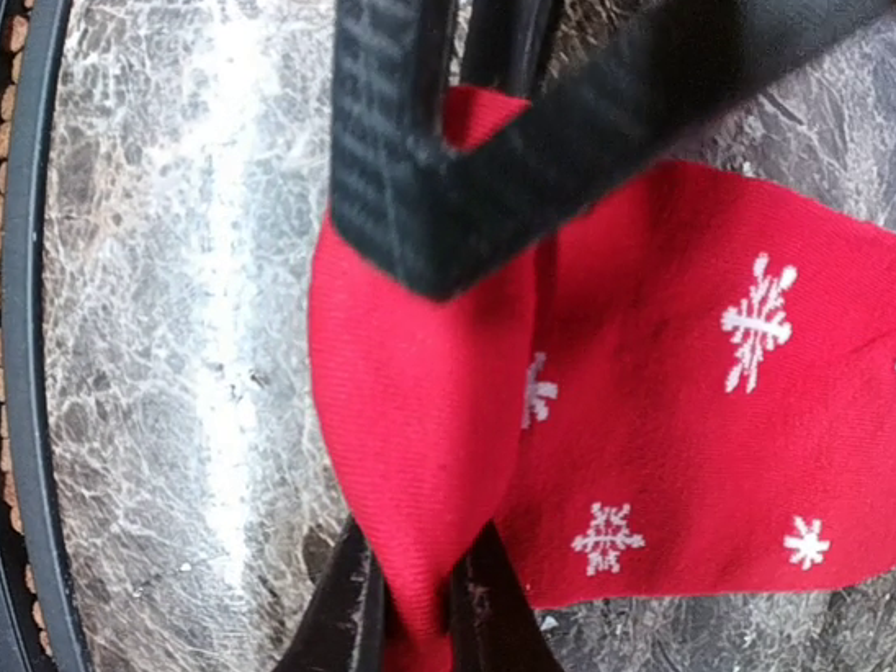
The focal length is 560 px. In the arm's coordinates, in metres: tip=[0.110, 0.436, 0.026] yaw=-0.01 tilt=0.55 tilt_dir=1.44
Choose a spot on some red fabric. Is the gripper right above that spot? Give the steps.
Red fabric: at (795, 474)
Going straight down, the gripper lands at: (417, 536)
Gap right in the picture: about 0.077 m
Gap up in the picture: about 0.001 m
Picture right, in the arm's axes = (cos(yaw), sin(yaw)) = (cos(-0.01), sin(-0.01)) = (1.000, -0.010)
Picture up, in the arm's axes = (-sin(yaw), cos(yaw)) = (0.010, 1.000)
Move = gap right * picture right + gap up * picture up = 0.077 * (1.000, -0.010) + 0.001 * (0.010, 1.000) = (0.077, 0.000) m
Target = tip + move = (0.110, 0.436) + (0.077, 0.000) = (0.187, 0.436) m
Distance to move = sqrt(0.077^2 + 0.000^2) = 0.077 m
Lined up (within 0.02 m)? 0.077 >= 0.02, so no
